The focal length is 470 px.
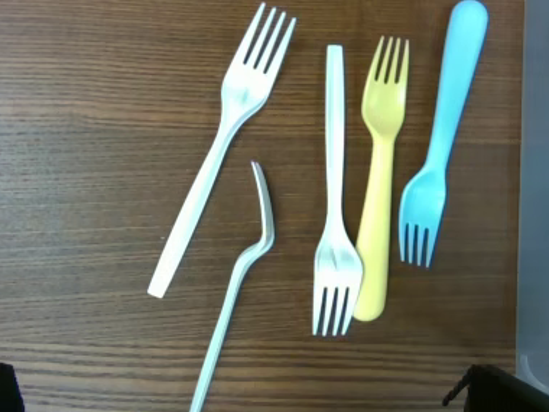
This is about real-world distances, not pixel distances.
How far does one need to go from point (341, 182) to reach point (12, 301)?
194mm

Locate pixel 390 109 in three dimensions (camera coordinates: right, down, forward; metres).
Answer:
(0.066, -0.056, 0.277)

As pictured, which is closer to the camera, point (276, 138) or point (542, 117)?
point (276, 138)

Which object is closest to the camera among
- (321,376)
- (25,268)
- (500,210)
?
(25,268)

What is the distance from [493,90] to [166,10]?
19.8cm

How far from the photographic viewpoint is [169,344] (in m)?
0.256

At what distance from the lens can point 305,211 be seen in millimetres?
271

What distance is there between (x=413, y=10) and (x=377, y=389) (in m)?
0.223

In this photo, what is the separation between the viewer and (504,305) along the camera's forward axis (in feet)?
0.946

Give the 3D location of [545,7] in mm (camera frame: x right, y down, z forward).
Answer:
(164, -120, 297)

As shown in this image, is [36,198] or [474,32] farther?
[474,32]

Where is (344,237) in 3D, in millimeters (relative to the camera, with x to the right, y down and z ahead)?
(39, 18, 265)

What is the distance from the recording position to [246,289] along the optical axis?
26.4 cm

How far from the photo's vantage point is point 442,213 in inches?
11.16

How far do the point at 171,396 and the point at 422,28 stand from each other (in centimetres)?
25.8

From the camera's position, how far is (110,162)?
0.254 m

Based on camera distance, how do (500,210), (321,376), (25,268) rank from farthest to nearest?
(500,210) → (321,376) → (25,268)

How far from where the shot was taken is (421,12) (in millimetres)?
285

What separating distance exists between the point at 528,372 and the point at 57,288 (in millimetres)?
281

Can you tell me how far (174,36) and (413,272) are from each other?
0.193 m

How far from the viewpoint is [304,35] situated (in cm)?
27.4

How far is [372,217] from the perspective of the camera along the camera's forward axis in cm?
27.0

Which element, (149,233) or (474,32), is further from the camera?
(474,32)
